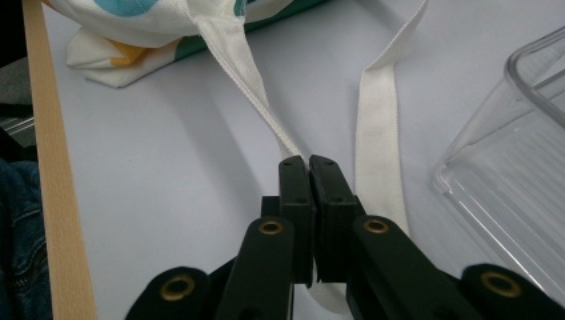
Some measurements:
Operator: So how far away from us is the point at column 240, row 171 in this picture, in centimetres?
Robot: 16.9 cm
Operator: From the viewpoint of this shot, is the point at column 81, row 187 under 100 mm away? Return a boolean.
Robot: false
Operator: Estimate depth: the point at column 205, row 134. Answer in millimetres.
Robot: 185 mm
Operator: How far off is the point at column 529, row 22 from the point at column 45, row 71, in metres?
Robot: 0.372 m
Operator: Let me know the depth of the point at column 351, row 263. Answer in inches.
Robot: 3.0 in
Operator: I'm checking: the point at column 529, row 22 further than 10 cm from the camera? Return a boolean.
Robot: true
